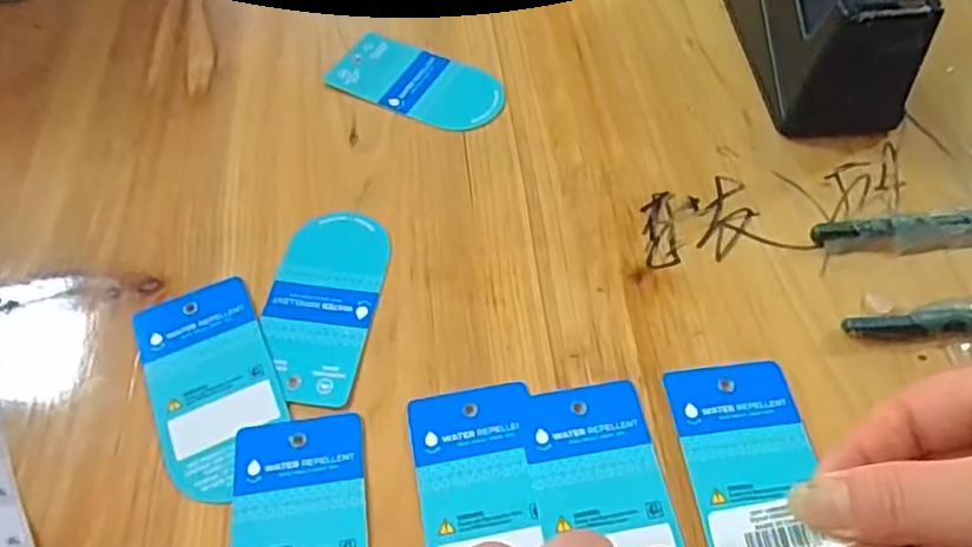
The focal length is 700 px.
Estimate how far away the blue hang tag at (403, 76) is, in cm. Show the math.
Opposite edges: (341, 56), (501, 112)
True size ≈ 8.9 cm
Size in the image = sqrt((501 - 341)^2 + (112 - 56)^2) = 170 px
Depth = focal length * true size / size in the image = 700 * 8.9 / 170 = 36.6 cm
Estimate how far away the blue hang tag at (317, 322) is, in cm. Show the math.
Opposite edges: (347, 212), (291, 403)
True size ≈ 8.4 cm
Size in the image = sqrt((347 - 291)^2 + (403 - 212)^2) = 199 px
Depth = focal length * true size / size in the image = 700 * 8.4 / 199 = 29.5 cm
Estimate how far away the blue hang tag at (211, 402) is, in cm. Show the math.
Opposite edges: (162, 302), (229, 502)
True size ≈ 8.3 cm
Size in the image = sqrt((229 - 162)^2 + (502 - 302)^2) = 211 px
Depth = focal length * true size / size in the image = 700 * 8.3 / 211 = 27.5 cm
